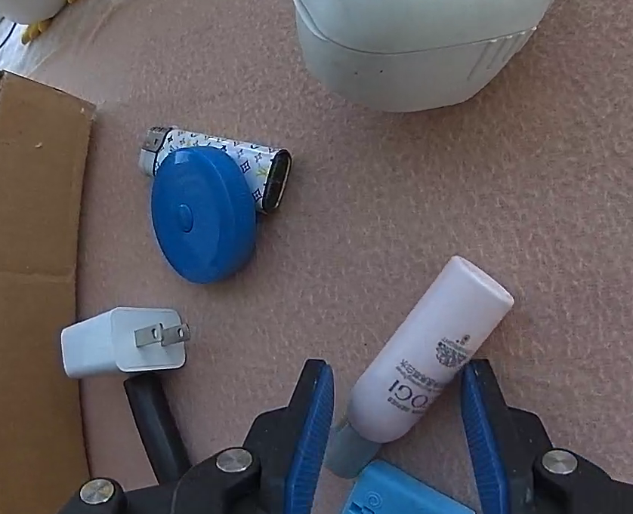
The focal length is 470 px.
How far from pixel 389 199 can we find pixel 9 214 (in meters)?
0.179

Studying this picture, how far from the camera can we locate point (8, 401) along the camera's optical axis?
0.587 feet

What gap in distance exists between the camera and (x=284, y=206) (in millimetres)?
161

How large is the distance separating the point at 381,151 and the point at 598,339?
86mm

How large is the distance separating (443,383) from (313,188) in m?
0.077

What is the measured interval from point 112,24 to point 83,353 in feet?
0.703

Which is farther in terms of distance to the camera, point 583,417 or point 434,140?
point 434,140

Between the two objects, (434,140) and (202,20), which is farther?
(202,20)

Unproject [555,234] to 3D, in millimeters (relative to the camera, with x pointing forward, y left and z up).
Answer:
(112, -63, 6)

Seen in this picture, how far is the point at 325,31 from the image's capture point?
0.327 feet

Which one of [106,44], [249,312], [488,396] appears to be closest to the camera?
[488,396]

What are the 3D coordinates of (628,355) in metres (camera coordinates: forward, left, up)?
(0.098, -0.079, -0.026)

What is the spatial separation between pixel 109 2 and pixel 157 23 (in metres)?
0.095

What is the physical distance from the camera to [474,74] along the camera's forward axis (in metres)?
0.108

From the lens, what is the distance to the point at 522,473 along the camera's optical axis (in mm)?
72

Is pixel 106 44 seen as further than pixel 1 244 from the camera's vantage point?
Yes

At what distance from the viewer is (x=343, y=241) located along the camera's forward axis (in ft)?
0.483

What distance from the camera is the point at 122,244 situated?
0.695 ft

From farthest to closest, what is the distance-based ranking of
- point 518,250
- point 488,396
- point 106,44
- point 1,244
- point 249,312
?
point 106,44 → point 1,244 → point 249,312 → point 518,250 → point 488,396

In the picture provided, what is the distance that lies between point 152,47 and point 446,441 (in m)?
0.232

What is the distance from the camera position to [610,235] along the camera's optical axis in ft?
0.341

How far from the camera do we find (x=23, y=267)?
196 millimetres

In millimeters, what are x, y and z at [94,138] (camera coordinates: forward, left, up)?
(242, 131, 66)
